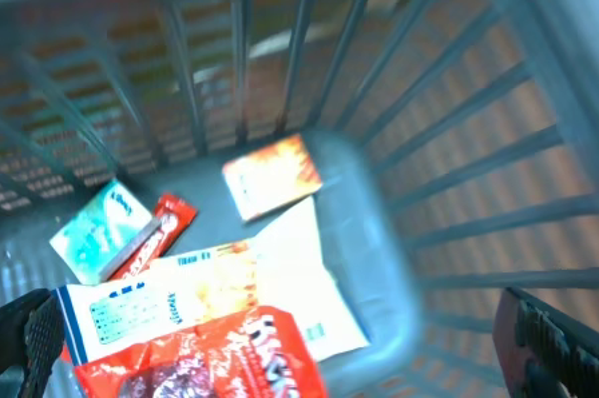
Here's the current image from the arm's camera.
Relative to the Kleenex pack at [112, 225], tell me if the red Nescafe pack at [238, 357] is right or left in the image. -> Right
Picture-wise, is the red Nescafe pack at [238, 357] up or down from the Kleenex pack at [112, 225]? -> Down
